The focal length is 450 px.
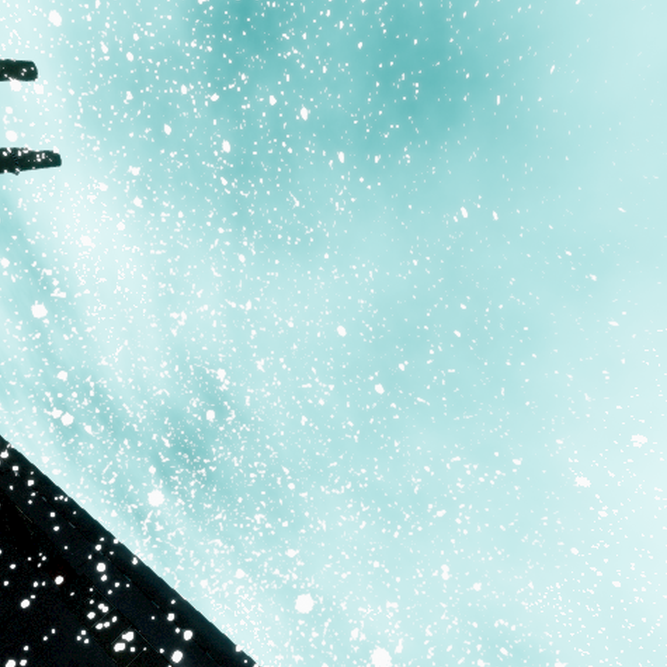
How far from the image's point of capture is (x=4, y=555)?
2433cm

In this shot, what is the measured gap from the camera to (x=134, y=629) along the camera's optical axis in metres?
21.0

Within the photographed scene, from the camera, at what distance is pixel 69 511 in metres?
26.8

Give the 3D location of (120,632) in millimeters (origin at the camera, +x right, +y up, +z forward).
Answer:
(-10367, -14576, 20840)

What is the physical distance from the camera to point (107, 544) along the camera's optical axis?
24856mm

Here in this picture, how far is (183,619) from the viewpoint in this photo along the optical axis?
21125 millimetres

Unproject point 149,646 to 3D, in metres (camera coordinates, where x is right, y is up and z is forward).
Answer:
(-8.72, -14.87, 20.31)

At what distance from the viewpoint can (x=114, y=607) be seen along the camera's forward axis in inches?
863

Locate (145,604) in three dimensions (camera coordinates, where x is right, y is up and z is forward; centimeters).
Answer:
(-960, -1387, 2197)

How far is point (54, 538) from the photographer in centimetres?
2537

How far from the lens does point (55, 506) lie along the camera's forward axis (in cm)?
2723

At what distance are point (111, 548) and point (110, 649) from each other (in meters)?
5.59

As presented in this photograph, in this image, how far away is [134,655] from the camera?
20.0 metres
